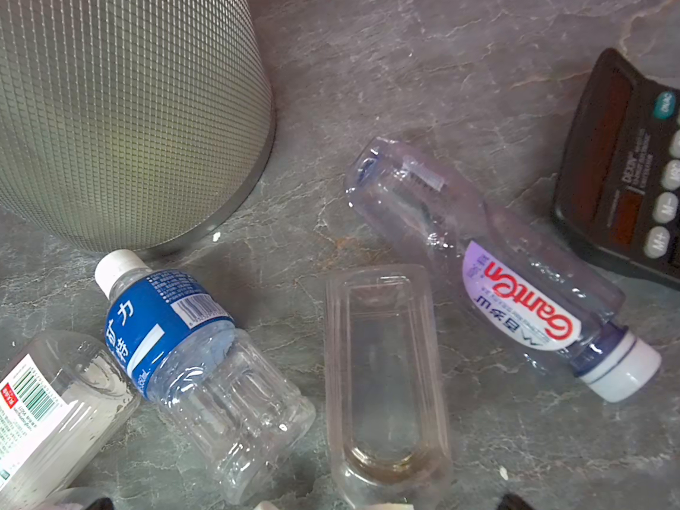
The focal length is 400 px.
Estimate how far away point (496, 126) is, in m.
0.29
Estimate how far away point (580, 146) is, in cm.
22.8
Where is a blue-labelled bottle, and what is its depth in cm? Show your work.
Location: (194, 364)
Endpoints: (149, 401), (235, 326)
Size in the image = √((235 - 149)² + (401 - 326)²) = 114 px
True size ≈ 5.9 cm
Distance from the camera = focal length · true size / size in the image = 400 · 5.9 / 114 = 20.7 cm
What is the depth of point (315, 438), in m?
0.24
